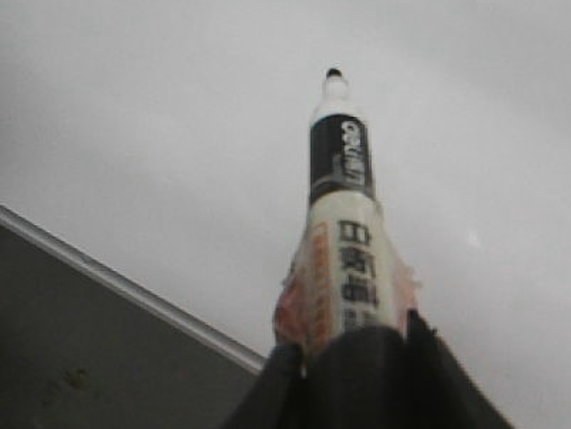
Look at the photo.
[request] Where along the depth axis is the spot at (447, 183), counting from the camera, in cm?
[reply] About 32.0 cm from the camera.
[request] The spot at (12, 309) — depth, in cm?
[reply] I'd estimate 130.7 cm.
[request] How big is the depth gap between the spot at (93, 348) and the spot at (241, 258), in cm?
[reply] That's about 83.1 cm.
[request] I want to know how far the spot at (489, 111) is from the camera. In cm, please.
[reply] Maybe 29.2 cm.
